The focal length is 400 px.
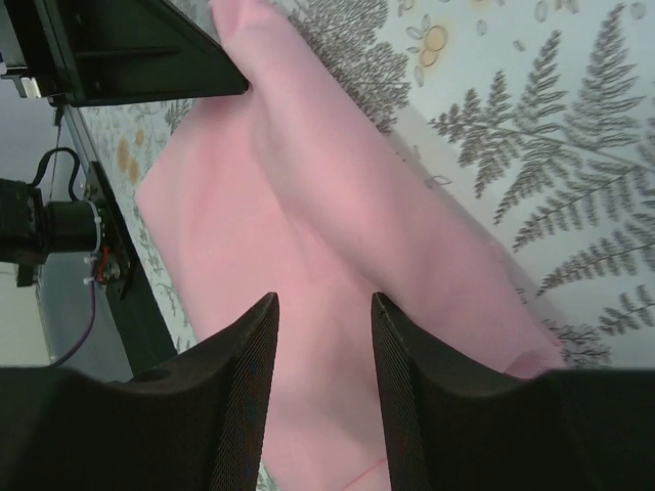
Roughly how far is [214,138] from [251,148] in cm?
3.0

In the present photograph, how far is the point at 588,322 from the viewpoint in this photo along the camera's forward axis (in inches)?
5.27

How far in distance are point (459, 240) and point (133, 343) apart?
1.392ft

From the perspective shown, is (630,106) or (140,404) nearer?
(140,404)

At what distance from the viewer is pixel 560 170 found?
0.138m

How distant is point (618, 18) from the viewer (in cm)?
12.5

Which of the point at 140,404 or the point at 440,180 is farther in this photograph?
the point at 440,180

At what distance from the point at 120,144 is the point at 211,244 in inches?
12.20

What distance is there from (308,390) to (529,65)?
0.161 metres

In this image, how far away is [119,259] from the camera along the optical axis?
464 millimetres

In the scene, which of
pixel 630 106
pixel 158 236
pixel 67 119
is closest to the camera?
pixel 630 106

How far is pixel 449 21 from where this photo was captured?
0.165m

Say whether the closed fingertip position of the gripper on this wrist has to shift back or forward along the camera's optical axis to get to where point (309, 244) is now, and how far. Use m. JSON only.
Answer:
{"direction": "forward", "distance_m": 0.046}

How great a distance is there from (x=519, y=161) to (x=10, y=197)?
18.87 inches

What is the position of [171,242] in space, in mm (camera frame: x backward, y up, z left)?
(-252, 4, 98)

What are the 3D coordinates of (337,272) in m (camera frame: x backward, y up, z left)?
(-0.186, -0.010, -0.004)

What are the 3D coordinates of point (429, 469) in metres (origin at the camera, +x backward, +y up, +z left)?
(-0.066, -0.037, -0.017)

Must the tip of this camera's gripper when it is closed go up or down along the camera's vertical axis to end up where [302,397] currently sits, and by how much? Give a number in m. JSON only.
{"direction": "down", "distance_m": 0.050}

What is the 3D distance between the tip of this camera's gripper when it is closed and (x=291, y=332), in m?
0.054

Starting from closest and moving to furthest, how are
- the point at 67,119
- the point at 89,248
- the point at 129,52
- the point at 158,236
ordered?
the point at 129,52
the point at 158,236
the point at 89,248
the point at 67,119

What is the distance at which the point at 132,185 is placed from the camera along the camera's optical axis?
0.438 metres

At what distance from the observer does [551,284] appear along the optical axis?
0.142 meters

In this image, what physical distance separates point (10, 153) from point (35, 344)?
1.576ft

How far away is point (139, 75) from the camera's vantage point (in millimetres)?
206

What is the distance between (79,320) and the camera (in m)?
0.655

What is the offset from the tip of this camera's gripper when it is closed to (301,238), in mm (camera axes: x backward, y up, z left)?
(-49, 25, 12)

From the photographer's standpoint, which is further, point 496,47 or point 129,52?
point 129,52
